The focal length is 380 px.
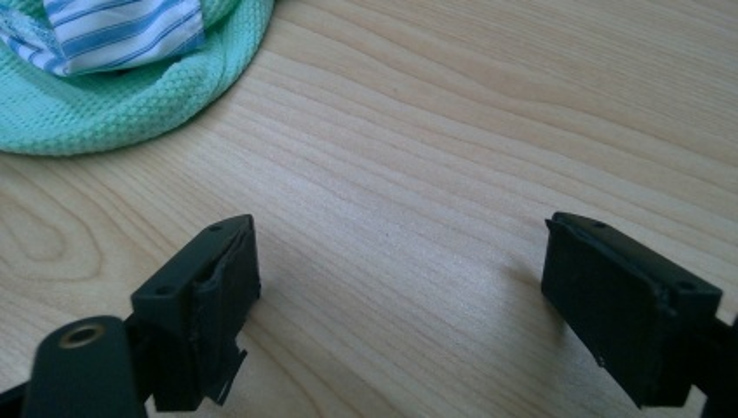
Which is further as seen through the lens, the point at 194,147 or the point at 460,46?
the point at 460,46

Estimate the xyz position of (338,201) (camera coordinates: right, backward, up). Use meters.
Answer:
(-0.009, -0.116, 0.002)

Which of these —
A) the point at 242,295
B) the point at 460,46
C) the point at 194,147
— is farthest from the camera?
the point at 460,46

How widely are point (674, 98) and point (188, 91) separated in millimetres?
172

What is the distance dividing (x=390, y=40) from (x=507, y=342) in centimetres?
11.9

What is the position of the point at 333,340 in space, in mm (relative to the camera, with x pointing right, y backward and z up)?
(-9, -96, -33)

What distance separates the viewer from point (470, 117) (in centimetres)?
13.2

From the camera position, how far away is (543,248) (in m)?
0.109

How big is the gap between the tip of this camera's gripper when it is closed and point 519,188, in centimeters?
4.1

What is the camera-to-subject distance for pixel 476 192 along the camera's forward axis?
118mm

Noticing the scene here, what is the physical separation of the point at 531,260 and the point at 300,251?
66mm

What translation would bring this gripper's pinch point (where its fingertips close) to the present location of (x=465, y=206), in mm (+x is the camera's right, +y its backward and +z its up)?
(21, -3, 7)

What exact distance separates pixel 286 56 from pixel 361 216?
7.7 cm

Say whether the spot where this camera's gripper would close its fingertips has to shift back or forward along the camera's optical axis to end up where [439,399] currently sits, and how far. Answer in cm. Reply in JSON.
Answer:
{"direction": "back", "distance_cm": 2.3}

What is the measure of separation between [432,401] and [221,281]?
57 millimetres

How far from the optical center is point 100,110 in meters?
0.126

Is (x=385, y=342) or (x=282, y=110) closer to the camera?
(x=385, y=342)

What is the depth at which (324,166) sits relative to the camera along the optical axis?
0.122m

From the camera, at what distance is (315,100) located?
0.136 m

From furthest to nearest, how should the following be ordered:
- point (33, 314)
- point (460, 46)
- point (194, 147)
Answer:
point (460, 46) > point (194, 147) > point (33, 314)

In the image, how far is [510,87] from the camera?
0.139 meters

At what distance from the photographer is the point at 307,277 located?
104 mm

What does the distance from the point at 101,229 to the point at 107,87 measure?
0.173ft

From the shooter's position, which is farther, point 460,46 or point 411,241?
point 460,46

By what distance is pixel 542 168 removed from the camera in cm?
12.2

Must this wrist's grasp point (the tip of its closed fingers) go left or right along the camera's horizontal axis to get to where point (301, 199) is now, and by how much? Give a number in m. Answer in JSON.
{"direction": "left", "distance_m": 0.029}

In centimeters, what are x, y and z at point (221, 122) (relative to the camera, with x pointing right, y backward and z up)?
(-5.1, -13.1, 3.0)
